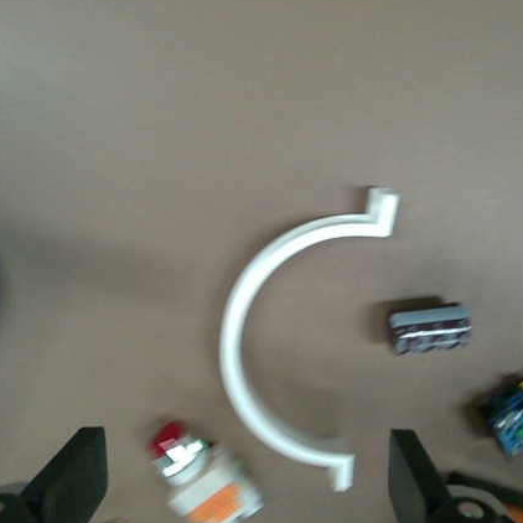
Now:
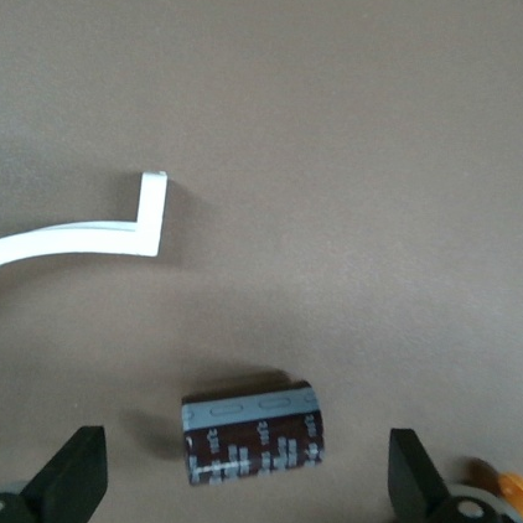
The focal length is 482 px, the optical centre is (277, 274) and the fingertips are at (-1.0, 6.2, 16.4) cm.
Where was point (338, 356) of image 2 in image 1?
[473, 288]
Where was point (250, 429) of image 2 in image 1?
[430, 326]
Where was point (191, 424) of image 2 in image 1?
[400, 323]
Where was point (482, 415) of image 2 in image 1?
out of view
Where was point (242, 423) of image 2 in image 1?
[426, 323]
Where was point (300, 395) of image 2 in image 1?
[456, 309]
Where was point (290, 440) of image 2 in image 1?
[451, 332]
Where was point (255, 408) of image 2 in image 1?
[433, 315]
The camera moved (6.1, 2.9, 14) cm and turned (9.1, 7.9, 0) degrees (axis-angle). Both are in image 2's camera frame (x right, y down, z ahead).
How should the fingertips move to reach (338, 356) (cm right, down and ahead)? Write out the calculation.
Match in image 1: (473, 288)
Lens distortion: small
Without the rotation = (473, 288) rotated by (-9.1, -7.9, 0) degrees = (402, 363)
Shift in x = 402 - 338 = 64 px
Pixels from centre = 402 - 277 = 125 px
Depth = (focal length * move right - pixels from centre * move ahead) / shift = (482 * 6.1 - 125 * 14) / 64 = (2940.2 - 1750) / 64 = 1190.2 / 64 = 18.6 cm
Right of the camera = (x - centre x) * depth / focal length = (338 - 277) * 18.6 / 482 = 2.4 cm
Down from the camera = (y - centre y) * depth / focal length = (356 - 274) * 18.6 / 482 = 3.2 cm
Offset = (right, down, depth) - fingertips = (2.4, 3.2, 18.6) - (-1.0, 6.2, 16.4) = (3.4, -3.0, 2.2) cm
Between the fingers? no
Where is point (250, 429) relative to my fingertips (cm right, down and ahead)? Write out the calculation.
Match in image 1: (430, 326)
Lens distortion: small
Without the rotation = (430, 326) rotated by (-9.1, -7.9, 0) degrees = (363, 402)
Shift in x = 363 - 250 = 113 px
Pixels from centre = 363 - 277 = 86 px
Depth = (focal length * move right - pixels from centre * move ahead) / shift = (482 * 6.1 - 86 * 14) / 113 = (2940.2 - 1204) / 113 = 1736.2 / 113 = 15.4 cm
Right of the camera = (x - centre x) * depth / focal length = (250 - 277) * 15.4 / 482 = -0.9 cm
Down from the camera = (y - centre y) * depth / focal length = (429 - 274) * 15.4 / 482 = 5.0 cm
Offset = (right, down, depth) - fingertips = (-0.9, 5.0, 15.4) - (-1.0, 6.2, 16.4) = (0.1, -1.2, -1.0) cm
Between the fingers? maybe
